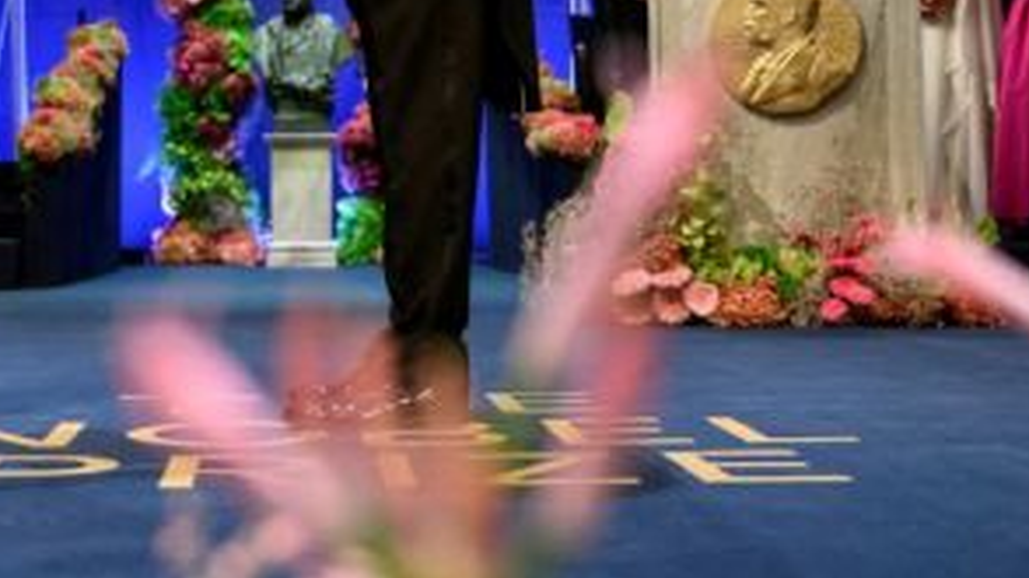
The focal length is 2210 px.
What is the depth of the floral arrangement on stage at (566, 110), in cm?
695.7
